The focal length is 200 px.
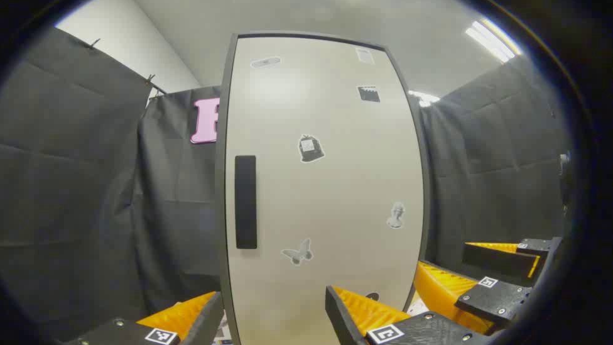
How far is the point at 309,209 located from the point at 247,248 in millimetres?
123

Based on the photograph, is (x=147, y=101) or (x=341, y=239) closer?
(x=341, y=239)

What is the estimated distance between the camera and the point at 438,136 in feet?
3.391

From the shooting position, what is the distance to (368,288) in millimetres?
320

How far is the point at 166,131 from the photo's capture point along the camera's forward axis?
37.13 inches

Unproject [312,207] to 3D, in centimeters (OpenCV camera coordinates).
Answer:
(1.1, 6.4, 32.0)

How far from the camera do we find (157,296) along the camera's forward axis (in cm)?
69.4

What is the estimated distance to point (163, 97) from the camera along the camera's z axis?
3.250 feet

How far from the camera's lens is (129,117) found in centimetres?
79.1

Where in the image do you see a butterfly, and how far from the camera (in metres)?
(297, 254), 0.305 metres

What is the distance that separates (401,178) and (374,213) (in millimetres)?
99

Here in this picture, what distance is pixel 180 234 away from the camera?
829 millimetres

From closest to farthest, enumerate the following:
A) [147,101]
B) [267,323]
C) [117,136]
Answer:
[267,323] → [117,136] → [147,101]

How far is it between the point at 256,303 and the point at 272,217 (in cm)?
19.1

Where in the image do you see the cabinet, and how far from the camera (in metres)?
[321, 196], 0.326 metres

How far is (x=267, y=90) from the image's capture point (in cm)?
34.3

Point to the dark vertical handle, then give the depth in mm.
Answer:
[245, 202], 297 mm

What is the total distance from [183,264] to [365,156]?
3.382ft

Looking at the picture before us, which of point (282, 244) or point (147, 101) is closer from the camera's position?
point (282, 244)

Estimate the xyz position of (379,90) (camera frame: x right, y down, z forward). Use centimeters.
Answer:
(16.9, -20.6, 39.4)
